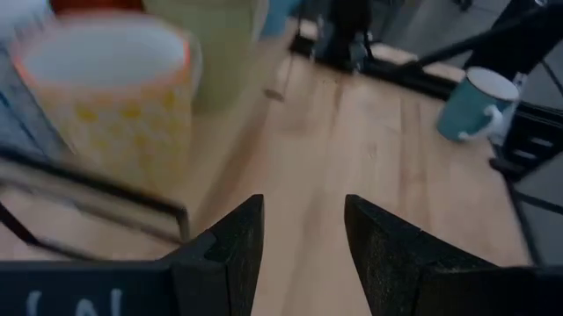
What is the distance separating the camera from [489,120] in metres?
0.50

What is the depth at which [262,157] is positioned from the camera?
0.46 meters

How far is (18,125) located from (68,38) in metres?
0.08

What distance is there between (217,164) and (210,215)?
0.498ft

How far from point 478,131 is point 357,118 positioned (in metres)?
0.23

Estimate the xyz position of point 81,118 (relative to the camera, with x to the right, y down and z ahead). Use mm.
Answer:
(-103, -21, 144)

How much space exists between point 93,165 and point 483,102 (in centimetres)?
57.6

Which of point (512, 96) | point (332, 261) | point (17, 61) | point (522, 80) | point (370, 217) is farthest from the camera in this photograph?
point (522, 80)

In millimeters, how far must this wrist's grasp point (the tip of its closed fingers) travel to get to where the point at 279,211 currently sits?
298

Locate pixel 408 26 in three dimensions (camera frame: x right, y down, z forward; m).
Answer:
(1.367, -1.469, 3.090)

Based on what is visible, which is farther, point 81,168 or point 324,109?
point 324,109

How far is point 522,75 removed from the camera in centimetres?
59.0

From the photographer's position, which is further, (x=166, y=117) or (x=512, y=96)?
(x=512, y=96)

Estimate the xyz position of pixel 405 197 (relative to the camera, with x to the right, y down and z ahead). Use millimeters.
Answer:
(196, 60, 459)

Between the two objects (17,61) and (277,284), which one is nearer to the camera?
(17,61)

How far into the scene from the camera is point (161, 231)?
0.674ft

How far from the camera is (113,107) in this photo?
5.69 inches

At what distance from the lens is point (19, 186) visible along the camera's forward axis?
0.21 metres

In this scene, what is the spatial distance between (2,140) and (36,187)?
0.126 ft

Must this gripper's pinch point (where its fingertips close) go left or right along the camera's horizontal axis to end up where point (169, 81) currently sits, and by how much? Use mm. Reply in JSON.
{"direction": "left", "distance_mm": 75}

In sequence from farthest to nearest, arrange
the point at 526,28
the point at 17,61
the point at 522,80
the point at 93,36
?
the point at 522,80
the point at 526,28
the point at 93,36
the point at 17,61

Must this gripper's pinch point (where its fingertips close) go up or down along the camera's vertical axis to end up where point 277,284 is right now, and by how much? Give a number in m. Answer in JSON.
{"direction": "down", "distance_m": 0.129}

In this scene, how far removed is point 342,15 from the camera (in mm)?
599

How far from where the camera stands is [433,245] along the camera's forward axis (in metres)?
0.07

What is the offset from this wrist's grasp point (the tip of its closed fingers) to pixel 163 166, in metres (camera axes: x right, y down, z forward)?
(-0.097, -0.015, 0.096)

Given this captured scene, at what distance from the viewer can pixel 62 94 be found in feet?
0.43

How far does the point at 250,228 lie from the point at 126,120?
0.382 ft
